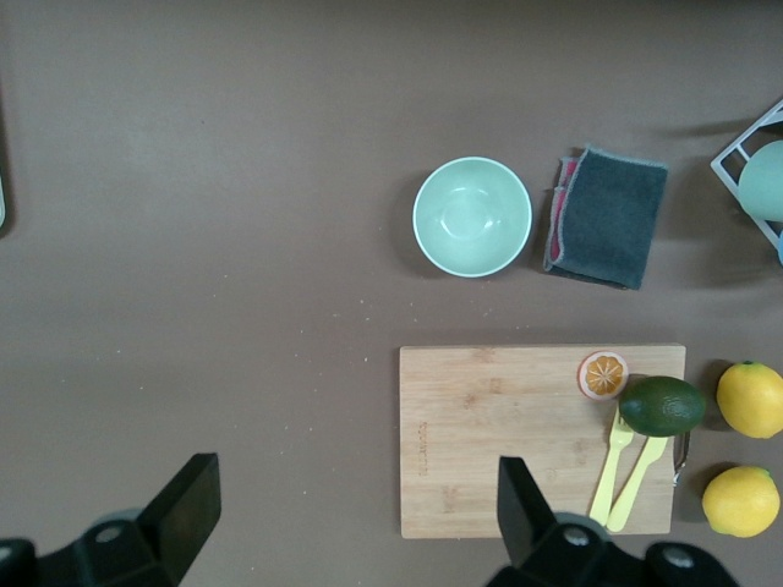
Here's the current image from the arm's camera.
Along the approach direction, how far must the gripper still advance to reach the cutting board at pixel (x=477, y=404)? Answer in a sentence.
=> The remaining forward travel before the fingers are even with the cutting board at pixel (x=477, y=404) is 369 mm.
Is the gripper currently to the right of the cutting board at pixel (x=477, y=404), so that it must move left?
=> No
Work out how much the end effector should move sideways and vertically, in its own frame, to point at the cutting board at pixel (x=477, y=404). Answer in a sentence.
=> The sideways and vertical offset from the gripper's axis to the cutting board at pixel (x=477, y=404) is 110 mm right and 109 mm down.
